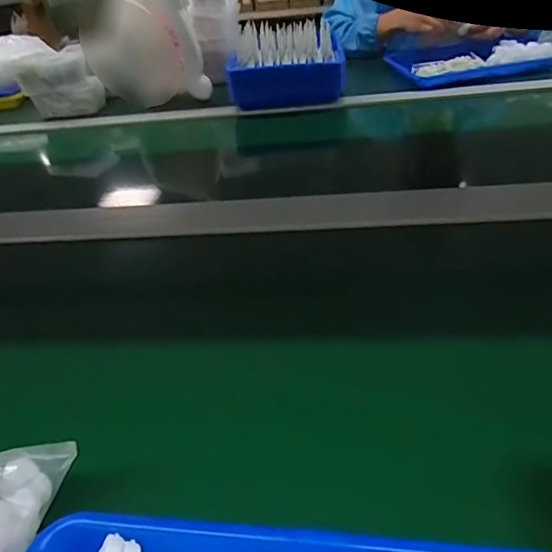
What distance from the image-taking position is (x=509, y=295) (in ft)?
2.334

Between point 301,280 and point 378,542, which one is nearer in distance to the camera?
point 378,542

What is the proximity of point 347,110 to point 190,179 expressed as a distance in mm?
439

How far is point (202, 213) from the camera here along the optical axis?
0.759 metres

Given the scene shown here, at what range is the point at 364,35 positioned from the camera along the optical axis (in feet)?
4.107

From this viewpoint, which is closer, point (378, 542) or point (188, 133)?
point (378, 542)

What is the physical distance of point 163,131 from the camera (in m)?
1.130

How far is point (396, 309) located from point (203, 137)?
2.047 feet

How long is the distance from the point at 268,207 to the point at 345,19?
82.9 centimetres

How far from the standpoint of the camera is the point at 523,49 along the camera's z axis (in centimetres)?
105.6

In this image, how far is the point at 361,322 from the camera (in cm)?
78.4

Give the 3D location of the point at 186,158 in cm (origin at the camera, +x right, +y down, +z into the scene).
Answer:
(-22.1, -29.0, 119.6)

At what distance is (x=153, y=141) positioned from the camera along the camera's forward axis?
116.5 cm

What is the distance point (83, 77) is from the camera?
42.21 inches

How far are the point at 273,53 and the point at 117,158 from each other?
0.496 metres

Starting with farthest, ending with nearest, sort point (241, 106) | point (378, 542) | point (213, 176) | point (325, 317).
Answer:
point (213, 176)
point (241, 106)
point (325, 317)
point (378, 542)

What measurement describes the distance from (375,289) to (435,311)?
0.098 meters

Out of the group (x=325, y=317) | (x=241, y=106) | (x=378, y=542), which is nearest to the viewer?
(x=378, y=542)

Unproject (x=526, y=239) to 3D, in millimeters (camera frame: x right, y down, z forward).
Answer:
(360, -53, 697)

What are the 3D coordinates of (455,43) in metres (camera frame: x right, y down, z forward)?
(0.430, -0.559, 1.163)

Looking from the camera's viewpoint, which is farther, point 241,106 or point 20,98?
point 20,98

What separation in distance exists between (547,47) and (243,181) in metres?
0.736

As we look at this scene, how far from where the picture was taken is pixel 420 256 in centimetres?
75.2
